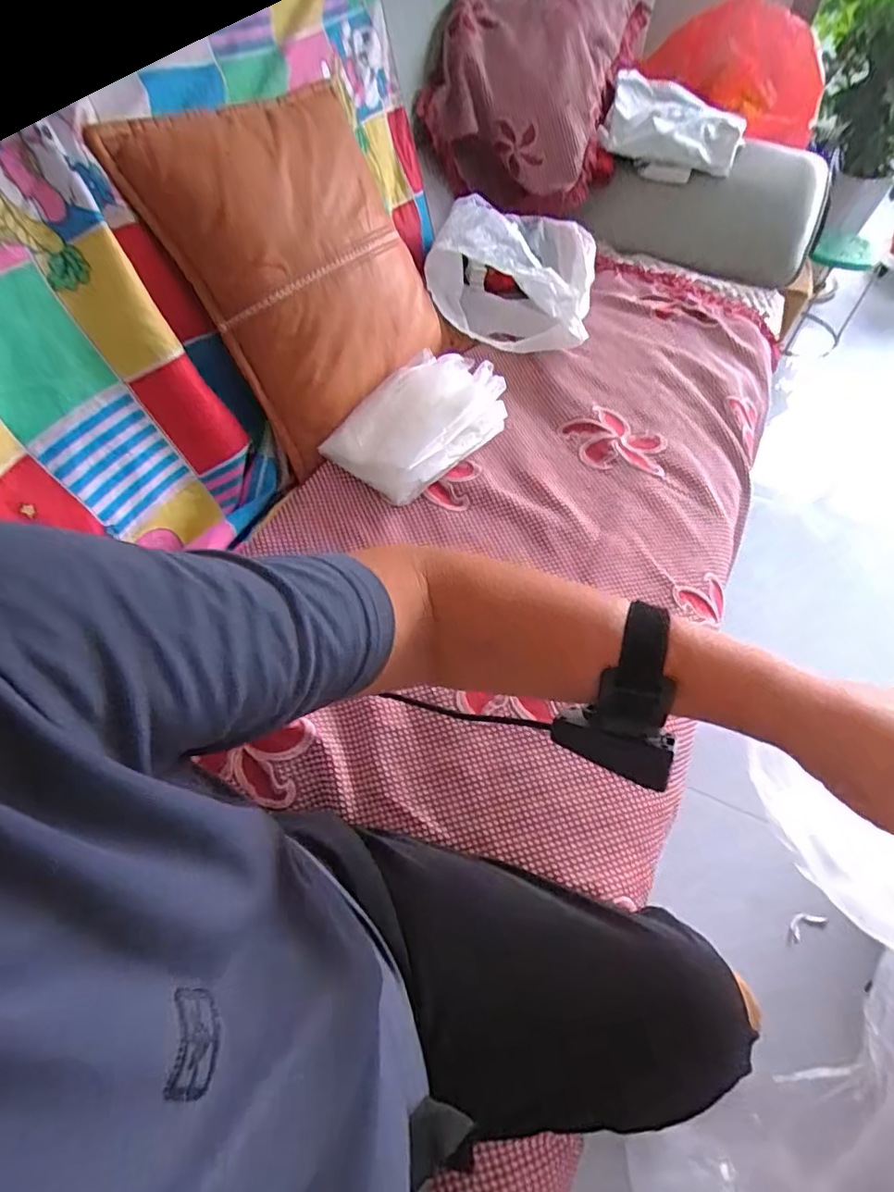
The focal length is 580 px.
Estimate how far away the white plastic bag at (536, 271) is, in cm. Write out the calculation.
Edges: (424, 274), (595, 274)
Actual size ≈ 28.7 cm
Size in pixels = 595 − 424 = 171 px
Depth = focal length × actual size ÷ size in pixels = 580 × 28.7 ÷ 171 = 97.3 cm
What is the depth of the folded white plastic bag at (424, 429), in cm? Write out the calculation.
Edges: (353, 477), (492, 365)
Actual size ≈ 23.8 cm
Size in pixels = √((492 − 353)² + (477 − 365)²) = 179 px
Depth = focal length × actual size ÷ size in pixels = 580 × 23.8 ÷ 179 = 77.1 cm
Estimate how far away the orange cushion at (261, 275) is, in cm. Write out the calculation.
Edges: (86, 127), (306, 478)
Actual size ≈ 53.3 cm
Size in pixels = √((306 − 86)² + (478 − 127)²) = 414 px
Depth = focal length × actual size ÷ size in pixels = 580 × 53.3 ÷ 414 = 74.7 cm
